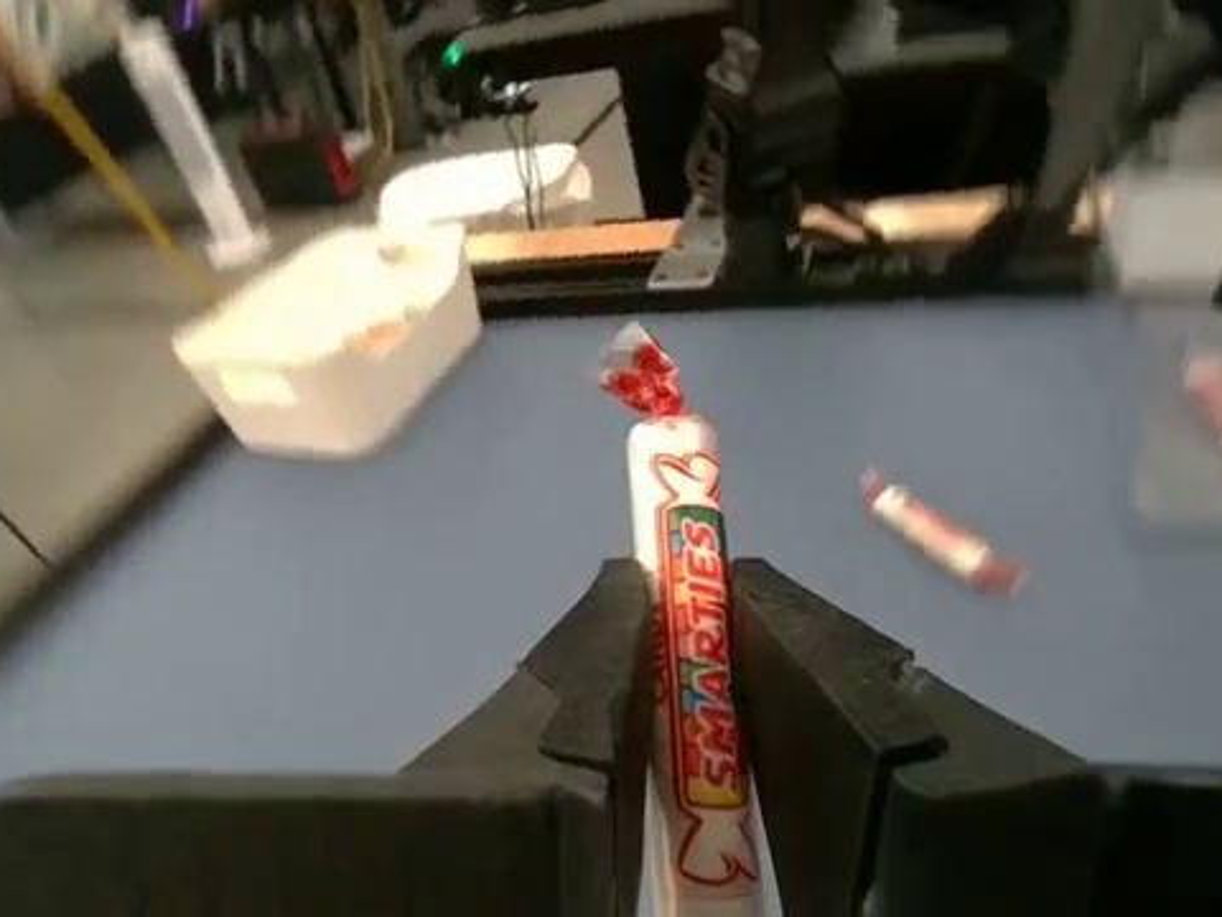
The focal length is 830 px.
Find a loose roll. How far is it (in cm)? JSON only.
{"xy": [933, 531], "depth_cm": 37.3}
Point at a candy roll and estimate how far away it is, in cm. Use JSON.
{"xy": [691, 612], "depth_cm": 9.8}
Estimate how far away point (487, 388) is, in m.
0.58
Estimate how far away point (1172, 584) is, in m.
0.34
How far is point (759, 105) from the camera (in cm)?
49.7
